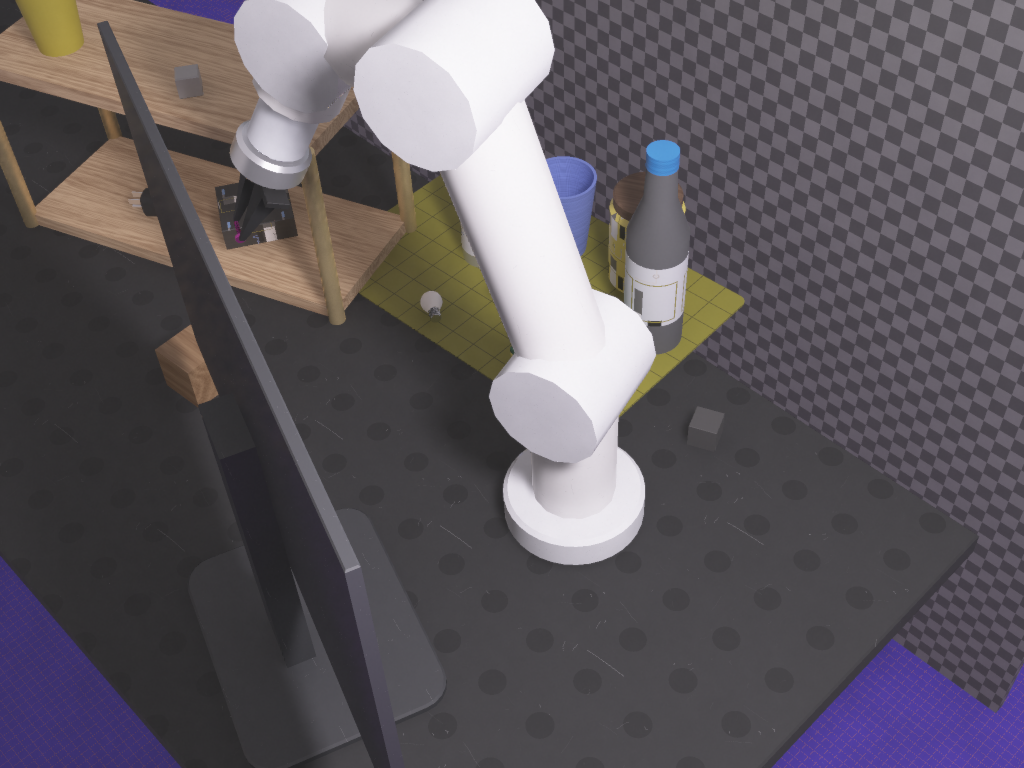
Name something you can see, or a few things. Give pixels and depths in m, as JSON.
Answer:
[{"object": "cube", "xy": [705, 429], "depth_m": 1.180}, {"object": "block", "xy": [188, 81], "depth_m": 1.228}]

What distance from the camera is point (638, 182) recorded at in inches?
50.68

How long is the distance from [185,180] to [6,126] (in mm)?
292

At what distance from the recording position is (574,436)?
990 millimetres

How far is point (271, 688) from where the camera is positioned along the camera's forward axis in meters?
1.034

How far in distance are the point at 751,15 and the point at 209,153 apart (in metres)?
0.663

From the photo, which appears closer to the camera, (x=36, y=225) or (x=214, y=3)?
(x=36, y=225)

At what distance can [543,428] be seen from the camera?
1.004 meters

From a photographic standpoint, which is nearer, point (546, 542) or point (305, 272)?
point (546, 542)

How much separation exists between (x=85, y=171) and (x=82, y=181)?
19 millimetres

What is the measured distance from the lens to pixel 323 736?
1003 millimetres

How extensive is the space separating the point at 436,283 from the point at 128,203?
38.1 centimetres

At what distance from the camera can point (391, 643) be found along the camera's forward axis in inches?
41.65

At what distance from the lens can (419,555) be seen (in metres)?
1.129

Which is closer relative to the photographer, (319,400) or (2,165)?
(319,400)

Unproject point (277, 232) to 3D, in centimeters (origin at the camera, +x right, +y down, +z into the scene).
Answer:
(-25.7, -16.6, 139.4)

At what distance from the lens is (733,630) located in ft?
3.495

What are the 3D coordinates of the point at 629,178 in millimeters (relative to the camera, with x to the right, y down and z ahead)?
(119, -209, 1292)
